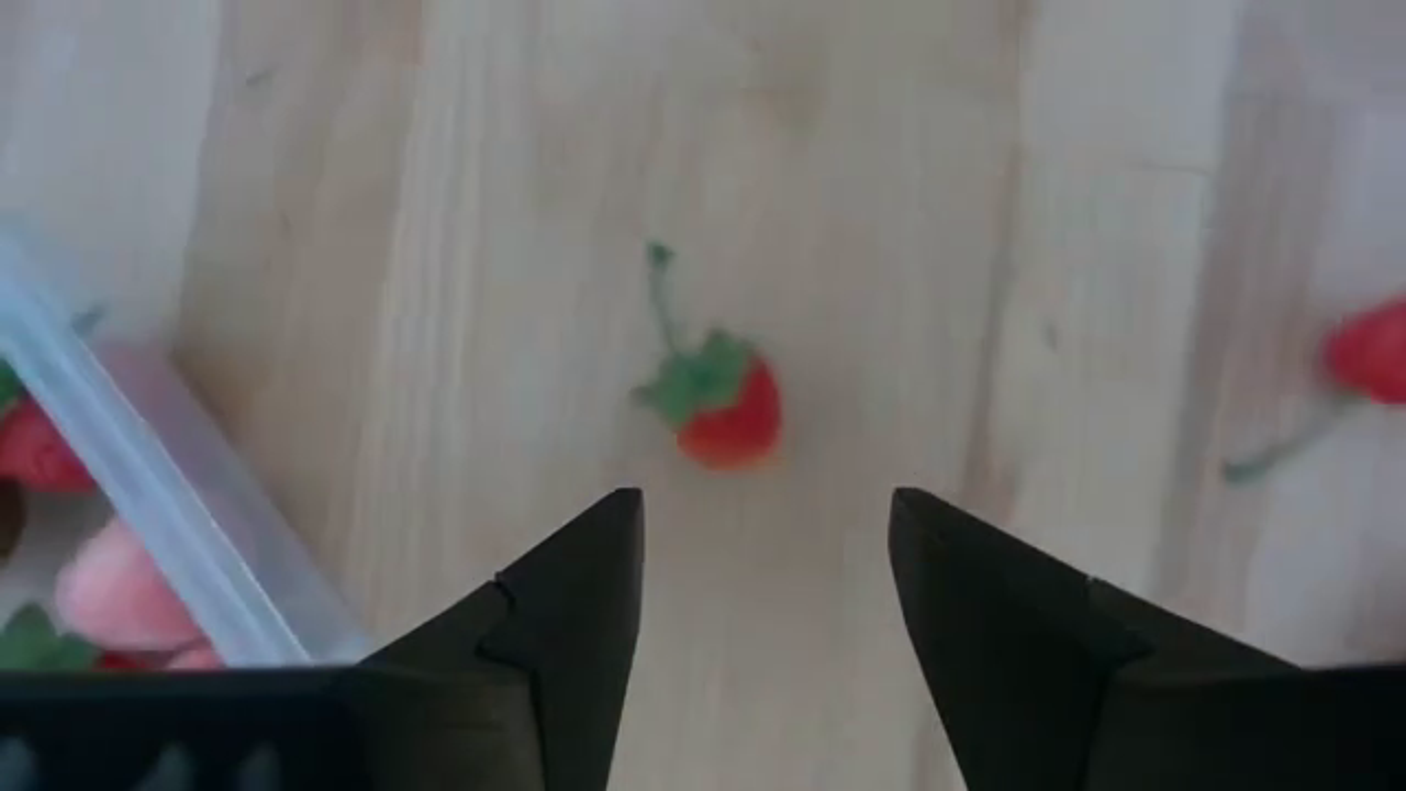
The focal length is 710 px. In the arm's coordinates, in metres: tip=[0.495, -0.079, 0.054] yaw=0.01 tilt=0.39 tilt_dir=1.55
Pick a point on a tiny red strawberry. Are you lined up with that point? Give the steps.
Tiny red strawberry: pixel (730, 411)
Going straight down, the gripper lands at: (750, 495)
Error right in the image ≈ -0.006 m
Error up in the image ≈ 0.019 m
Image right, in the arm's axes = (cos(yaw), sin(yaw)) = (cos(0.01), sin(0.01)) = (1.000, 0.010)
Image up, in the arm's axes = (-sin(yaw), cos(yaw)) = (-0.010, 1.000)
Move = error right × image right + error up × image up = -0.006 × (1.000, 0.010) + 0.019 × (-0.010, 1.000) = (-0.006, 0.019) m
Target = tip + move = (0.495, -0.079) + (-0.006, 0.019) = (0.489, -0.060) m
Length of the move = √((-0.006)² + 0.019²) = 0.01992 m
Lined up (within 0.02 m)? 0.01992 < 0.02, so yes
